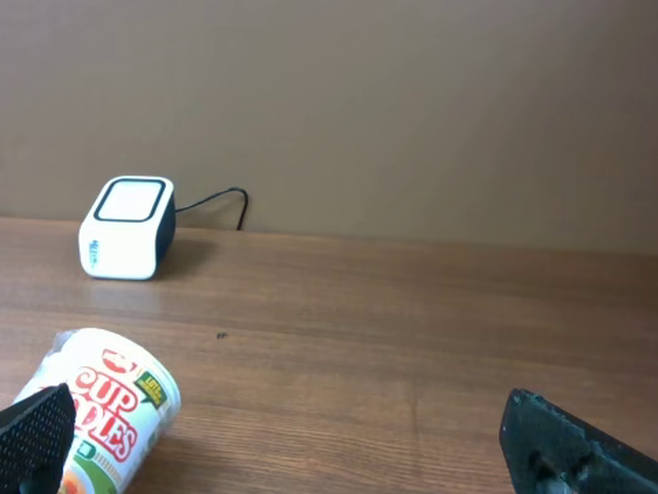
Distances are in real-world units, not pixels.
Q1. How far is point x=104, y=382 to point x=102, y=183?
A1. 18.1 inches

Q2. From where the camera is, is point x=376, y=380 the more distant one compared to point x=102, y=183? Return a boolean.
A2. false

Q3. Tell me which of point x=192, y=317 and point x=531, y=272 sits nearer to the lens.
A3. point x=192, y=317

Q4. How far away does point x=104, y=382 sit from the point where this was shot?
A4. 9.3 inches

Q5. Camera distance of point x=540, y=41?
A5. 20.7 inches

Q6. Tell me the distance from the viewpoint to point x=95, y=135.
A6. 22.9 inches

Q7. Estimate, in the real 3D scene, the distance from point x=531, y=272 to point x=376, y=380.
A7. 11.8 inches

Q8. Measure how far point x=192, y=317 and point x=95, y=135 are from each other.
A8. 12.8 inches

